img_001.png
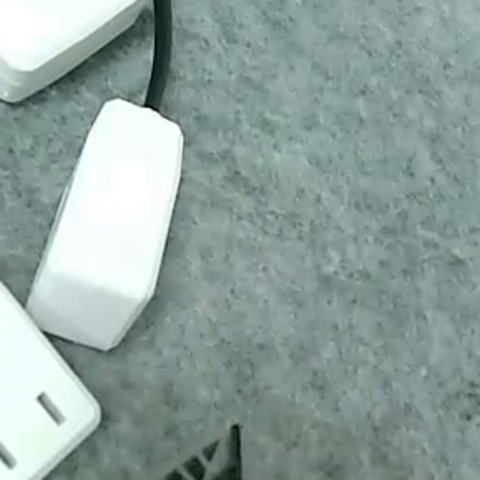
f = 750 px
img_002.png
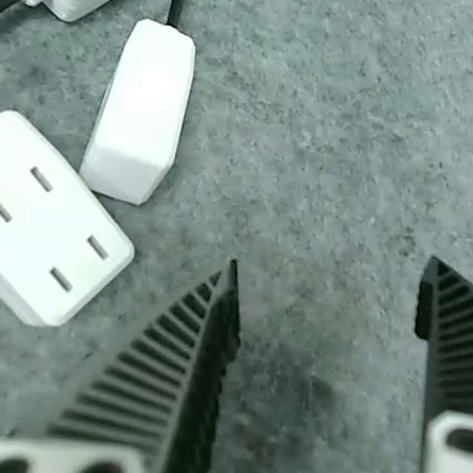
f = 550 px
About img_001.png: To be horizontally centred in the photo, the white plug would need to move right.
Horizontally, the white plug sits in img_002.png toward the left.
